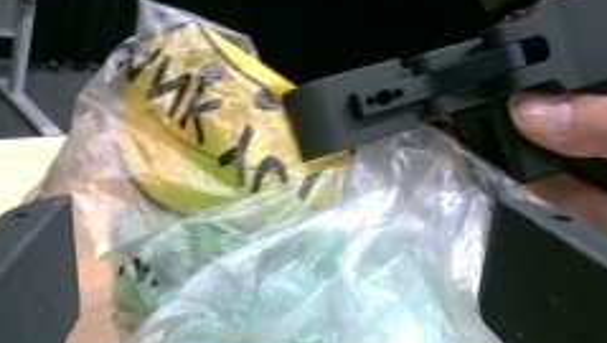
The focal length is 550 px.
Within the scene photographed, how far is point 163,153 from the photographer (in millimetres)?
168

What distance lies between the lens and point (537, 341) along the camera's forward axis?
0.087m

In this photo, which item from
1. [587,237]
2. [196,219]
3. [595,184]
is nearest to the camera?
[587,237]

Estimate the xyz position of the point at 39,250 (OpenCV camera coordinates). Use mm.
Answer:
(-40, 12, 80)

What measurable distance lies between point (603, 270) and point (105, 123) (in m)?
0.143

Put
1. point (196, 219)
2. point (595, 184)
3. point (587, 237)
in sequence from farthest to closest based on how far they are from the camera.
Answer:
point (595, 184)
point (196, 219)
point (587, 237)

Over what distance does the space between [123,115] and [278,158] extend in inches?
2.05

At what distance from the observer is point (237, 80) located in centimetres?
17.7

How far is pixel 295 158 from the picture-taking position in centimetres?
17.2

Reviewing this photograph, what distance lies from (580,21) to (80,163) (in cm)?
15.9

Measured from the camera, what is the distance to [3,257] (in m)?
0.071

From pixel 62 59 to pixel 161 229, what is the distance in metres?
2.596

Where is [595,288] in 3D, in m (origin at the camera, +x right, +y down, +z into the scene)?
(0.038, 0.015, 0.076)

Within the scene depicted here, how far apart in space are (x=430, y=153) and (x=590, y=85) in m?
0.051

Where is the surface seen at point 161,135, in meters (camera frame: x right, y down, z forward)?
(-0.045, -0.011, 0.170)

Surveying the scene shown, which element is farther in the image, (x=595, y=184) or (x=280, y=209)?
(x=595, y=184)

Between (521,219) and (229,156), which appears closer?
(521,219)

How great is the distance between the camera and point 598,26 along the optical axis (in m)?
0.179

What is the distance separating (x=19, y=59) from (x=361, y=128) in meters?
2.116

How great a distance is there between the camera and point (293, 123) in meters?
0.174

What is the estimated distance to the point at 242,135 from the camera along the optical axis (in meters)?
0.168

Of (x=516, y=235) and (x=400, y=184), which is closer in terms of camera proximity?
(x=516, y=235)

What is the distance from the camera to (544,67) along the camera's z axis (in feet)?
0.571
